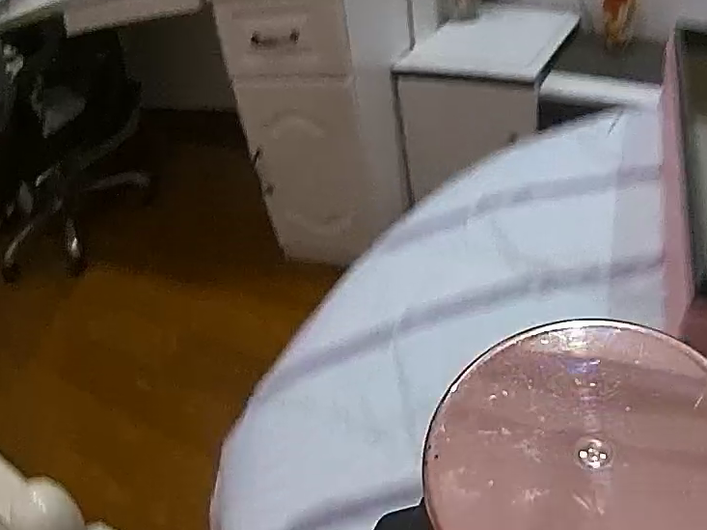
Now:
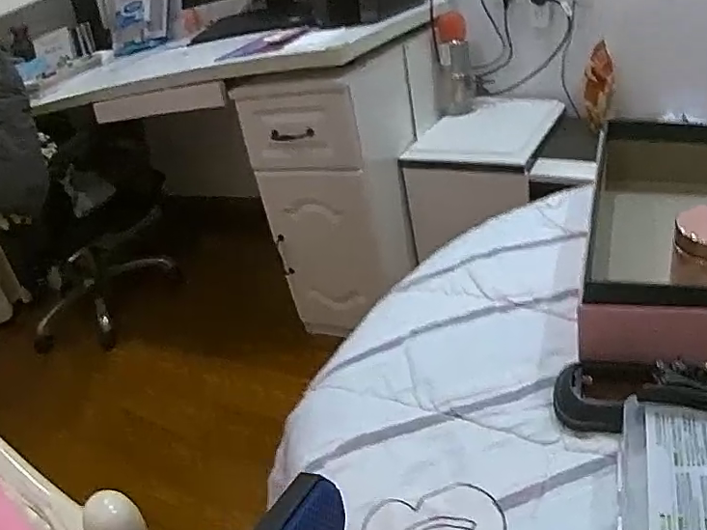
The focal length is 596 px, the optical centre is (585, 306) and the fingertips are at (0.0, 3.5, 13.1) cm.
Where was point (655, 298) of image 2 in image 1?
out of view
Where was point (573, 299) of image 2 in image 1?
[651, 284]
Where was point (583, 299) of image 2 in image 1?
[692, 304]
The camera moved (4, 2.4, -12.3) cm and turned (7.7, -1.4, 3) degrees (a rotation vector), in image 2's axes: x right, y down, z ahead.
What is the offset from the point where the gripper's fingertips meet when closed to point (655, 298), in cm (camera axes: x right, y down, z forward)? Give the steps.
Match in image 1: out of view, so can't triangulate
Depth by eye: about 29.7 cm
Right of the camera = (x - centre x) * depth / focal length = (655 - 585) * 29.7 / 596 = 3.5 cm
Down from the camera = (y - centre y) * depth / focal length = (298 - 306) * 29.7 / 596 = -0.4 cm
From the fingertips = (right, down, depth) - fingertips = (3.5, -0.4, 29.7) - (0.0, 3.5, 13.1) = (3.5, -3.9, 16.6) cm
Between the fingers? no
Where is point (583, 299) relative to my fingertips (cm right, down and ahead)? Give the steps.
Match in image 1: (692, 304)
Lens distortion: small
With the camera's turn undone = (692, 304) rotated by (-7.7, 1.4, -3) degrees = (710, 379)
Disparity in x = 710 - 583 = 127 px
Pixels from centre = 710 - 585 = 125 px
Depth = (focal length * move right - pixels from centre * move ahead) / disparity = (596 * 4 - 125 * (-12.3)) / 127 = (2384 - (-1537.5)) / 127 = 3921.5 / 127 = 30.9 cm
Right of the camera = (x - centre x) * depth / focal length = (583 - 585) * 30.9 / 596 = -0.1 cm
Down from the camera = (y - centre y) * depth / focal length = (299 - 306) * 30.9 / 596 = -0.4 cm
From the fingertips = (right, down, depth) - fingertips = (-0.1, -0.4, 30.9) - (0.0, 3.5, 13.1) = (-0.1, -3.9, 17.8) cm
Between the fingers? no
